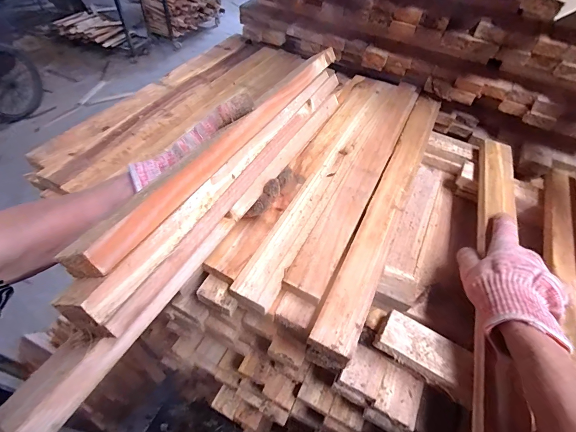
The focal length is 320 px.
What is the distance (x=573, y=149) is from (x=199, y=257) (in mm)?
644

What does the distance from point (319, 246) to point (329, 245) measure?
1.1 cm

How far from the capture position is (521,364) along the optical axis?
0.850 ft

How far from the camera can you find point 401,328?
339mm

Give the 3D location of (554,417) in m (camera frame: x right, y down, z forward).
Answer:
(0.188, 0.142, 0.224)

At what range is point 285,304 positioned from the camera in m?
0.326

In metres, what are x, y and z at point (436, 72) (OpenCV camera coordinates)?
(0.267, -0.257, 0.574)

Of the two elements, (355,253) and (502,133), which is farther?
(502,133)

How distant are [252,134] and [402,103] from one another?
0.363 m

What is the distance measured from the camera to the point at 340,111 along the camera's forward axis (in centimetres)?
53.4

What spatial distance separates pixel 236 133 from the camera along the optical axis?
0.981ft

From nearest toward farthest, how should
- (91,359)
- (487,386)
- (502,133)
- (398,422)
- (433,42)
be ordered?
(91,359), (487,386), (398,422), (433,42), (502,133)

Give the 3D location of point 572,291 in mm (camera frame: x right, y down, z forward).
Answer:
(329, 87, 369)

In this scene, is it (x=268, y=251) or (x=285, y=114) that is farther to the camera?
(x=285, y=114)

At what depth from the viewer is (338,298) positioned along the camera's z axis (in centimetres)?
31.5

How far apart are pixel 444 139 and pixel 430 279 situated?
283 millimetres

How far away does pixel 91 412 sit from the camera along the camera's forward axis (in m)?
1.291

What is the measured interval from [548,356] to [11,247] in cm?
47.0

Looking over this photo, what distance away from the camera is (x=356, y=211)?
1.281ft

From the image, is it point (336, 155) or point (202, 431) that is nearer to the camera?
point (336, 155)

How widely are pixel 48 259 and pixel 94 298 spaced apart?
193 millimetres

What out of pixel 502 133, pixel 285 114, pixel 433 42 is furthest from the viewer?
pixel 502 133

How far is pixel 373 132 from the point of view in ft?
1.642
